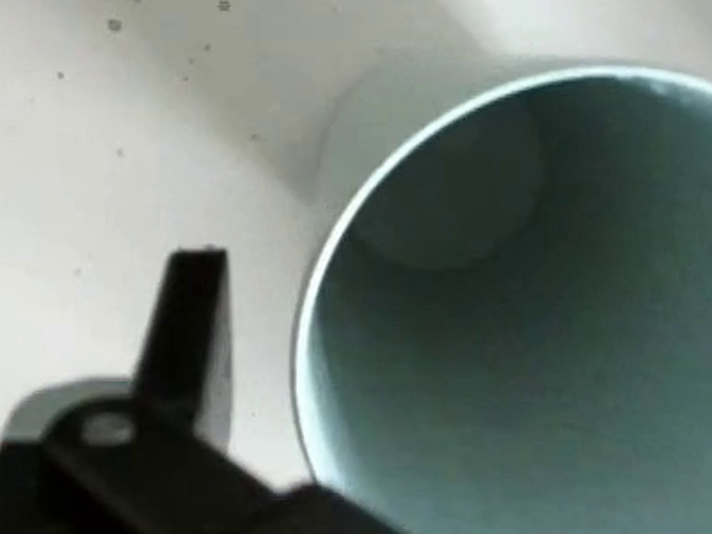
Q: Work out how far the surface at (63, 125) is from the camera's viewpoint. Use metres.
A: I'd estimate 0.297 metres.
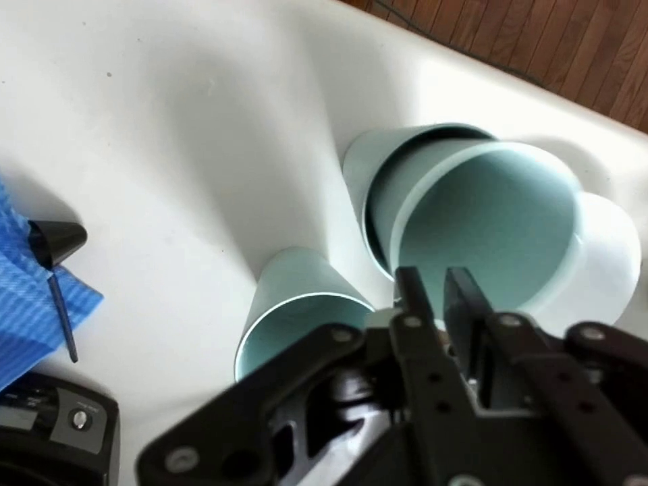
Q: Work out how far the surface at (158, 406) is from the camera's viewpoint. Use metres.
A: I'd estimate 0.405 metres.
